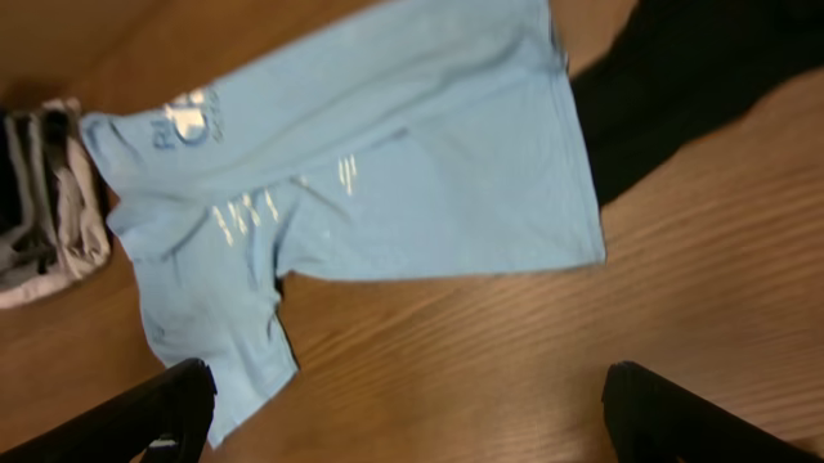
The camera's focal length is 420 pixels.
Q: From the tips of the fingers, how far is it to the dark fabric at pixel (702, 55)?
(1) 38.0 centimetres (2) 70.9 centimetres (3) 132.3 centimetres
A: 1
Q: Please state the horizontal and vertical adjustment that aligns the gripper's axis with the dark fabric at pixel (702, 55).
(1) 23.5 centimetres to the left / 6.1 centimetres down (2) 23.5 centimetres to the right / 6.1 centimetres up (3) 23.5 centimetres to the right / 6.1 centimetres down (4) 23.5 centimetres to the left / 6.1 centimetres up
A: 2
